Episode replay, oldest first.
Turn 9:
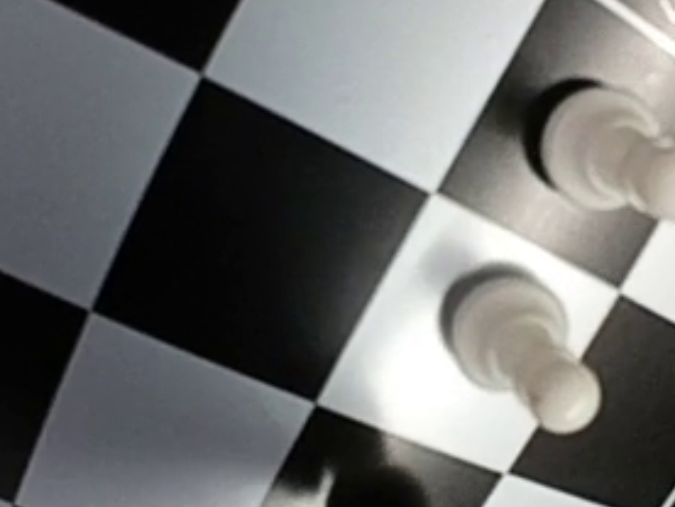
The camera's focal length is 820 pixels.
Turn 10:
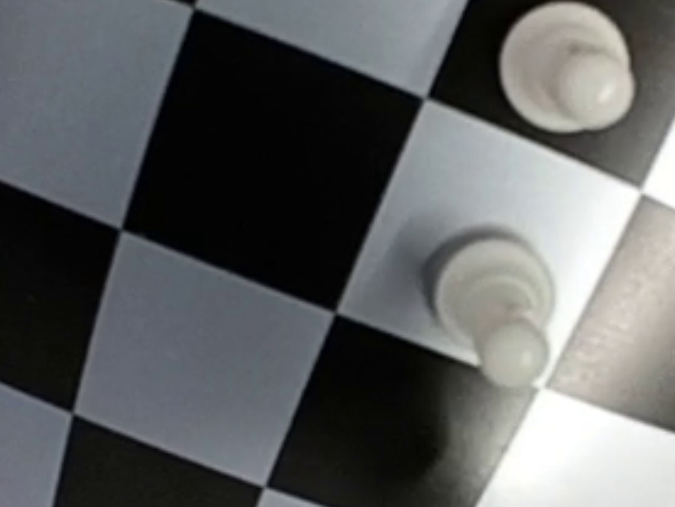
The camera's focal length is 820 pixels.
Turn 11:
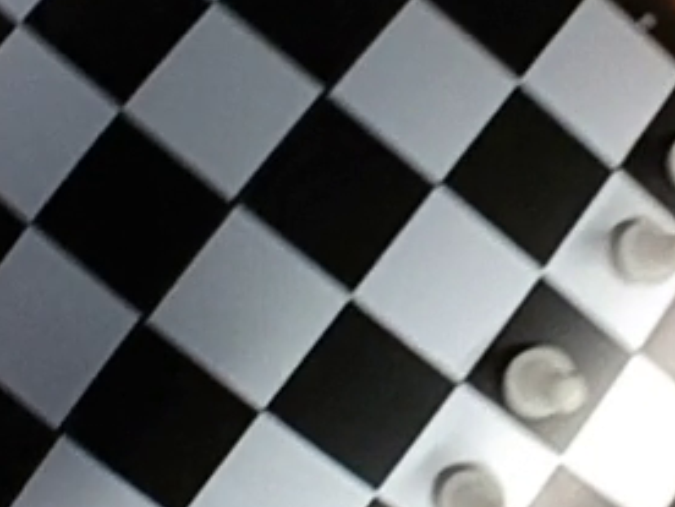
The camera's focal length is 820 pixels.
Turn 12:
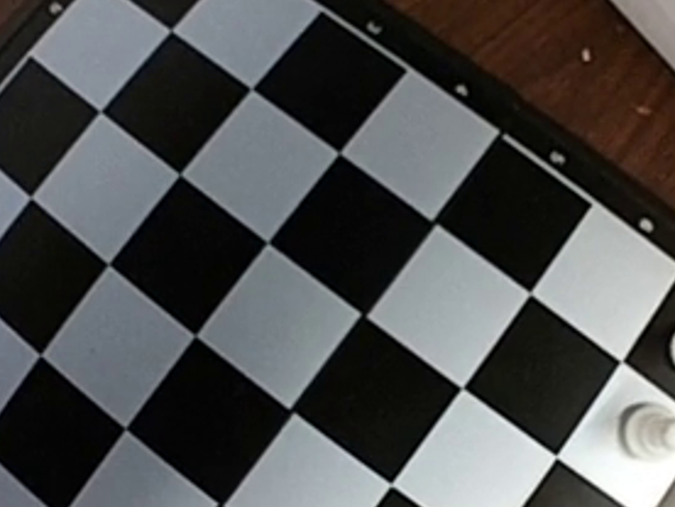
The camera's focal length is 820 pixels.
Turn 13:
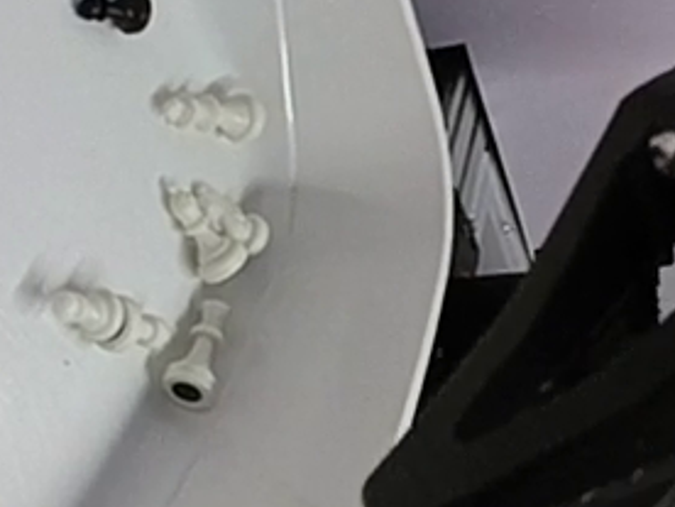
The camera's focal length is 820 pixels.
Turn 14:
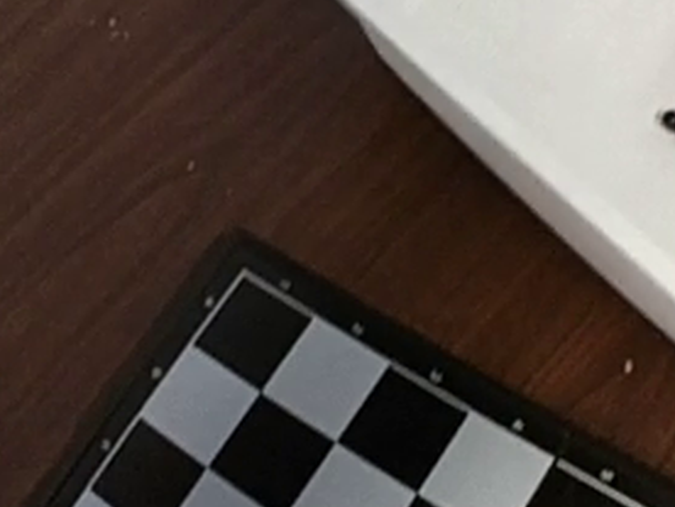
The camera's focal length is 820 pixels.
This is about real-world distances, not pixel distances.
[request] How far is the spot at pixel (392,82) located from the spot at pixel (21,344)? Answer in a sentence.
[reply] It's about 188 millimetres.
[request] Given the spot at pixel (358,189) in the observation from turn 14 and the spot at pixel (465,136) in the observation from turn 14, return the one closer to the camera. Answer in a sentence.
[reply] The spot at pixel (465,136) in the observation from turn 14 is nearer.
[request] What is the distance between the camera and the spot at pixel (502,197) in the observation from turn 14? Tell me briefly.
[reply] About 311 millimetres.
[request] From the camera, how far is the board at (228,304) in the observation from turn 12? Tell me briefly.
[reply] Estimated at 219 millimetres.
